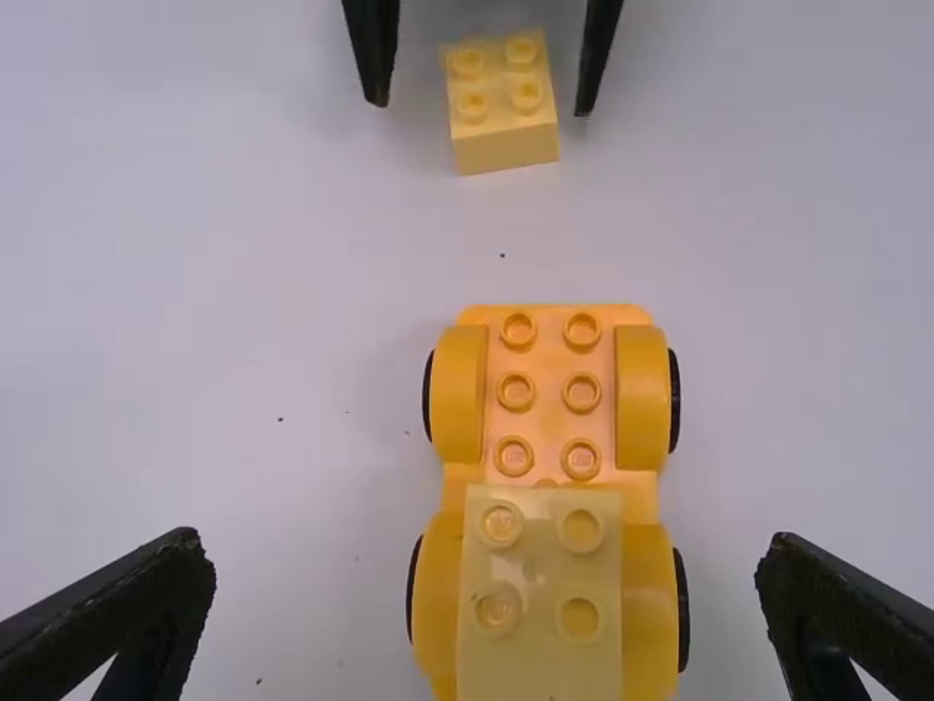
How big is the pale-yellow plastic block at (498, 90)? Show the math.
Physical size: about 4.1 cm
Edges: (491, 40), (510, 167)
Size in pixels = sqrt((510 - 491)^2 + (167 - 40)^2) = 128 px
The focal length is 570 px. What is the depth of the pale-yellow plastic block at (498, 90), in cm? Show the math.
Depth = focal length * physical size / size in pixels = 570 * 4.1 / 128 = 18.3 cm
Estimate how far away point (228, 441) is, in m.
0.175
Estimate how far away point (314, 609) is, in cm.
15.6
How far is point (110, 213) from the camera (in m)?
0.209
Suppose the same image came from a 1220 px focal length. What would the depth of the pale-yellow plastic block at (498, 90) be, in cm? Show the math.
Depth = focal length * physical size / size in pixels = 1220 * 4.1 / 128 = 39.1 cm
